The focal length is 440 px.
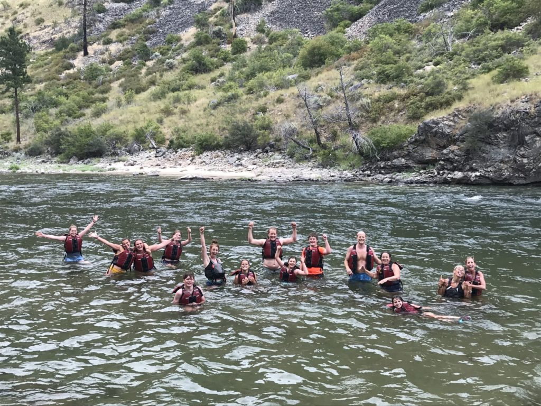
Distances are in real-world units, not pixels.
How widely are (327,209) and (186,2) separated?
7193cm

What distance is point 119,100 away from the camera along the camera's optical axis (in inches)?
2030

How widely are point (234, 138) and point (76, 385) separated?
31108 mm

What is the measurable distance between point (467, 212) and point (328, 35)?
129 ft

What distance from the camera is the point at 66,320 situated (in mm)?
8219

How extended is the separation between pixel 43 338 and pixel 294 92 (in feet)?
120

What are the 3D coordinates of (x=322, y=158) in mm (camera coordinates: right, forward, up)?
(3722, 31172, 3155)

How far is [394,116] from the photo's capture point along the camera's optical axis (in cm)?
3244

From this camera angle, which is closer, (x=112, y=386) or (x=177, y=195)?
(x=112, y=386)

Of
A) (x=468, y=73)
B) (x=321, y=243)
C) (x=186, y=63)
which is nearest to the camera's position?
(x=321, y=243)

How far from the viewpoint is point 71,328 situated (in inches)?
312

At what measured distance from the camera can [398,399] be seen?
18.6ft

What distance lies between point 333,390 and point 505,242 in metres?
10.1

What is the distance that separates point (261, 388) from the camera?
602 centimetres

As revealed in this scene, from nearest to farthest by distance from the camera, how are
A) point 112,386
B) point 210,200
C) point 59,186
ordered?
point 112,386
point 210,200
point 59,186

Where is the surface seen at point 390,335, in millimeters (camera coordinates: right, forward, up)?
(2094, 7625, -2315)

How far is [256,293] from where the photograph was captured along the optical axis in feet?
32.8

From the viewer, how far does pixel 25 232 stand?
15656 mm

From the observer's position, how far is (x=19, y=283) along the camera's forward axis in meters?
10.2

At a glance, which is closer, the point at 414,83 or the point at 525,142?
the point at 525,142

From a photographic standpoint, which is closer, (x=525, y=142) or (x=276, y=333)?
(x=276, y=333)

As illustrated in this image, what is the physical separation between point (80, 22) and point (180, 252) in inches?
3183

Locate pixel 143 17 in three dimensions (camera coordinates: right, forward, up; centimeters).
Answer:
(-2263, 7762, 3298)
